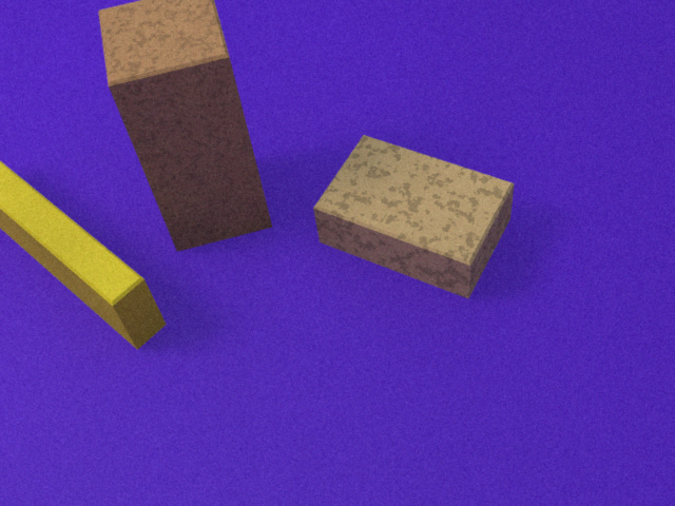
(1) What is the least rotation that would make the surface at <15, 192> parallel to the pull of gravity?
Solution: approximately 90°
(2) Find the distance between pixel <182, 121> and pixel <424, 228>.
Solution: approximately 0.076 m
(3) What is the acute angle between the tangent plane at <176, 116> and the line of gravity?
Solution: approximately 0°
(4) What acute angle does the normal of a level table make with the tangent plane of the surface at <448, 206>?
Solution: approximately 90°
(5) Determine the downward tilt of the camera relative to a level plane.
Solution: approximately 53°
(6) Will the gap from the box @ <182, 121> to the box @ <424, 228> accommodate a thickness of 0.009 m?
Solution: yes
